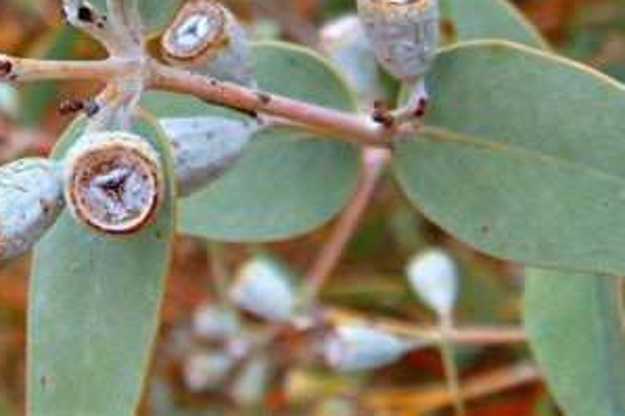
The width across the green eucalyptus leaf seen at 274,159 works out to 0.6 inches.
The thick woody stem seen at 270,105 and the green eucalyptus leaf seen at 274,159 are 0.6 inches apart.
